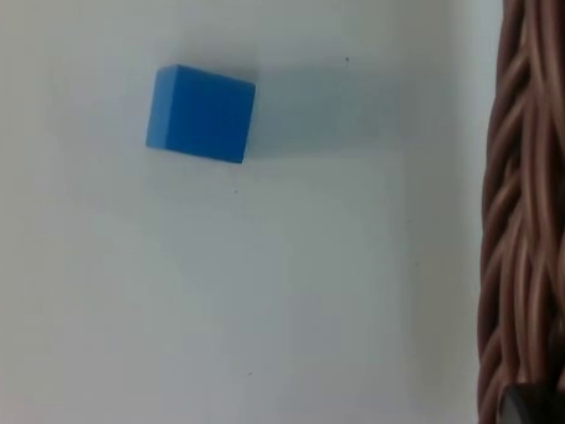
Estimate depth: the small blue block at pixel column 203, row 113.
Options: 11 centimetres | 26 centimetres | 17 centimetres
26 centimetres
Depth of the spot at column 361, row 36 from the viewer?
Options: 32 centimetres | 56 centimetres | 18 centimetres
32 centimetres
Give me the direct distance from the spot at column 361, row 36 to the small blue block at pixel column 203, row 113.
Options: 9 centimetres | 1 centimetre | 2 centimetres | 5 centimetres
9 centimetres
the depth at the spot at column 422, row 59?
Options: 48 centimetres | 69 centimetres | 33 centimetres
33 centimetres
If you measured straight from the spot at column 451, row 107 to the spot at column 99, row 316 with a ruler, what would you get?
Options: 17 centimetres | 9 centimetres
17 centimetres
